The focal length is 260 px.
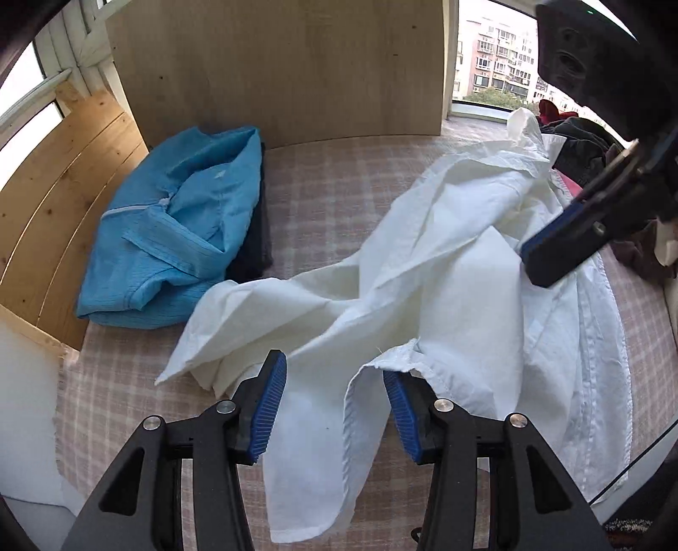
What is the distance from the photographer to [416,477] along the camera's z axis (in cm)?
16.1

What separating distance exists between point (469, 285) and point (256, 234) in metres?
0.220

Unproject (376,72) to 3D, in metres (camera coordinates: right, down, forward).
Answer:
(0.064, -0.333, 0.297)

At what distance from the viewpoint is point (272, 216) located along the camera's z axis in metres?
0.315

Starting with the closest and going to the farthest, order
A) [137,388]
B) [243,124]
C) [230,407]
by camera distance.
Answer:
1. [230,407]
2. [137,388]
3. [243,124]

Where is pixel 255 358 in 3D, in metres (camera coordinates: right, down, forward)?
(-0.062, 0.055, 0.191)

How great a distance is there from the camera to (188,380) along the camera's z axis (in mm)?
220

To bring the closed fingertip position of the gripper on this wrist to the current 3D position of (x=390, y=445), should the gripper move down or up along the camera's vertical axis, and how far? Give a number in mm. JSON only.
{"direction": "down", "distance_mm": 92}

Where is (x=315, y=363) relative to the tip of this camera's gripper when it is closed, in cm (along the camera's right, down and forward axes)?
(-1.1, 0.8, 1.3)

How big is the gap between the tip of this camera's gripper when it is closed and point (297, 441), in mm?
74

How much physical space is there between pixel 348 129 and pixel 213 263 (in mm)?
327

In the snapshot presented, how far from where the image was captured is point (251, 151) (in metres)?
0.248

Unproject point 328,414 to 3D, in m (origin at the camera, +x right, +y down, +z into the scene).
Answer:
(-0.004, 0.081, 0.152)

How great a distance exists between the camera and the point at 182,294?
8.49 inches

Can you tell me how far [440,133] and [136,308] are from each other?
517 millimetres

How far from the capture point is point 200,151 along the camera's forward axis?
259 mm

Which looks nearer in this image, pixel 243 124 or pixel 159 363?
pixel 159 363

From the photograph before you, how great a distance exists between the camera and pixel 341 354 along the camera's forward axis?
0.472ft

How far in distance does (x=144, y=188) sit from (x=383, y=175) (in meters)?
0.335

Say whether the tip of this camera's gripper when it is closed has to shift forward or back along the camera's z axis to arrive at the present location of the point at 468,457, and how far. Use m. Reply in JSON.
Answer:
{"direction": "back", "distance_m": 0.080}

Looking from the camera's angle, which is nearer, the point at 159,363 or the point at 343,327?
the point at 343,327

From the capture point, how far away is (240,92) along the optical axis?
30.9cm

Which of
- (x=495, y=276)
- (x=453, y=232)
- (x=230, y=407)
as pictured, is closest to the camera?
(x=230, y=407)

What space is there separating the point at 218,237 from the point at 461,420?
23.0cm

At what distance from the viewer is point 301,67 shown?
287 millimetres

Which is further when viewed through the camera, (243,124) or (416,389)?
(243,124)

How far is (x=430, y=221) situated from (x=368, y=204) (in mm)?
161
